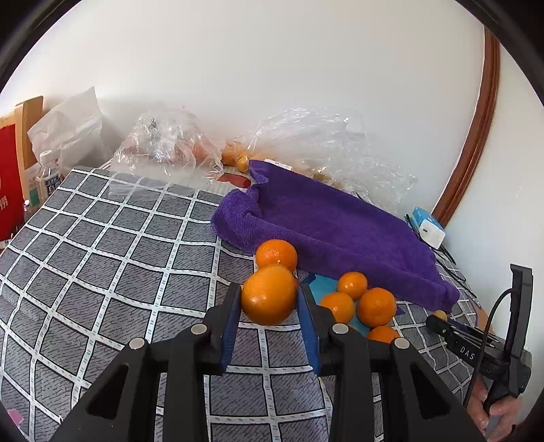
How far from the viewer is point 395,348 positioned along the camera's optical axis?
0.201ft

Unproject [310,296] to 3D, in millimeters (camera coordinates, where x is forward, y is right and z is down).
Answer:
(101, 21, 30)

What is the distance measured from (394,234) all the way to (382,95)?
362mm

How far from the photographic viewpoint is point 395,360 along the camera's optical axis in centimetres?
5.5

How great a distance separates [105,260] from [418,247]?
1.542 feet

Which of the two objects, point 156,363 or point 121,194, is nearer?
point 156,363

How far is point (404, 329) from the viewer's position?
195mm

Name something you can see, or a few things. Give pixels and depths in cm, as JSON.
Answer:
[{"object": "orange", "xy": [268, 294], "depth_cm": 10.5}]

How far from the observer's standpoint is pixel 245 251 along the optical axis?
0.221 metres

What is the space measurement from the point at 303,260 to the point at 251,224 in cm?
6.7

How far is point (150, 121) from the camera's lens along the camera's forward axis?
27.8 cm

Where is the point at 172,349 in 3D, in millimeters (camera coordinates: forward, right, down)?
(62, -35, 41)

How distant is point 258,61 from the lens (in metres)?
0.344

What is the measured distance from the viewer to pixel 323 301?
0.577 ft

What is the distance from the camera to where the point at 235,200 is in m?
0.211

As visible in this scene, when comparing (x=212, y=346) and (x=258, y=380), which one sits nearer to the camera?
(x=212, y=346)

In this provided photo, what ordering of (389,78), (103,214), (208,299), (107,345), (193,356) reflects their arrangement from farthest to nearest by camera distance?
(389,78) → (103,214) → (208,299) → (107,345) → (193,356)

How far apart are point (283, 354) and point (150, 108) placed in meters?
0.555
